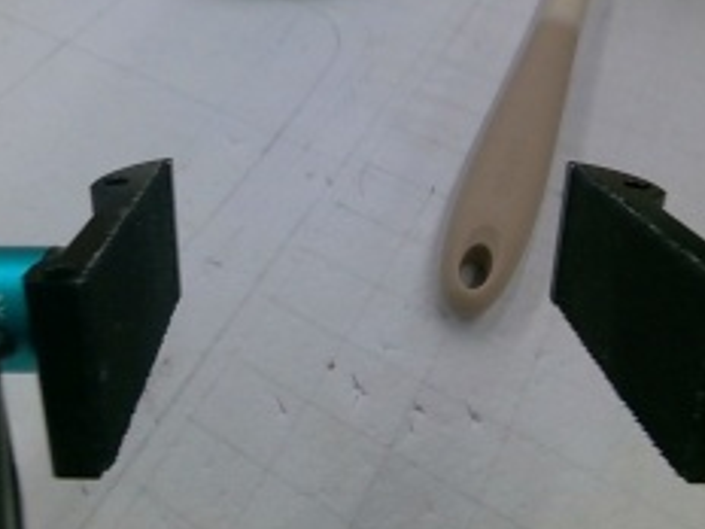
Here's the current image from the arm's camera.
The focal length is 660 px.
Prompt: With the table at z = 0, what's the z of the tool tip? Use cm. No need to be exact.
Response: 8 cm

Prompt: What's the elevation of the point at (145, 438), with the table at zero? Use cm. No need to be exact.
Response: 0 cm

